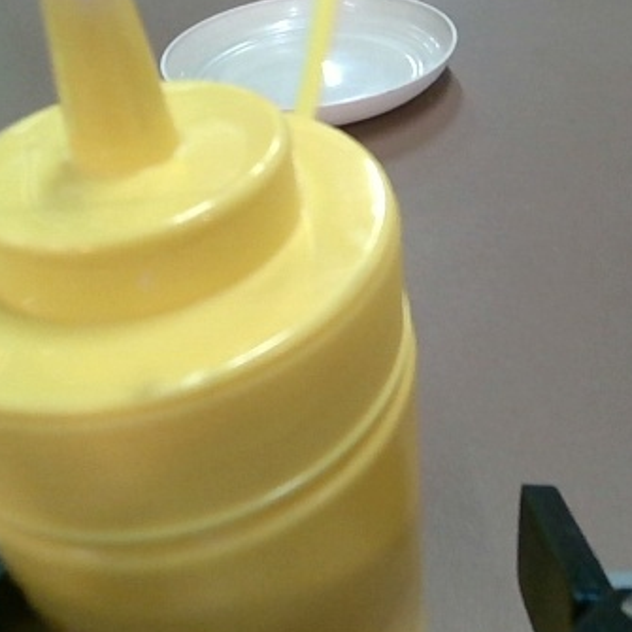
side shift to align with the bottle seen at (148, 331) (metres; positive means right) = -0.013
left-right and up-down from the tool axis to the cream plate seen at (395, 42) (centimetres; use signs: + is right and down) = 4.0, -15.5
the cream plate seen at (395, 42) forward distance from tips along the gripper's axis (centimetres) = 37.9
